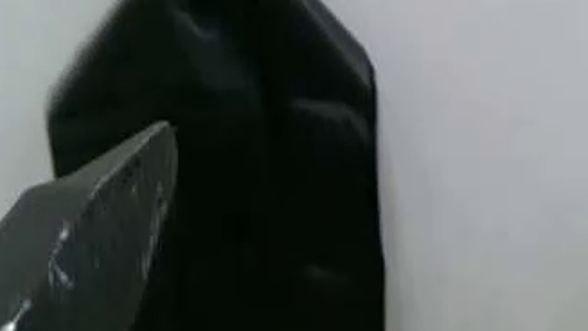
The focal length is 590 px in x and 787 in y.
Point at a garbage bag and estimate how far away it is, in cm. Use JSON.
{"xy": [218, 47], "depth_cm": 49.0}
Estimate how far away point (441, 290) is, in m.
0.54
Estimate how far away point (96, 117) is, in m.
0.50
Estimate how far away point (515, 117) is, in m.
0.51
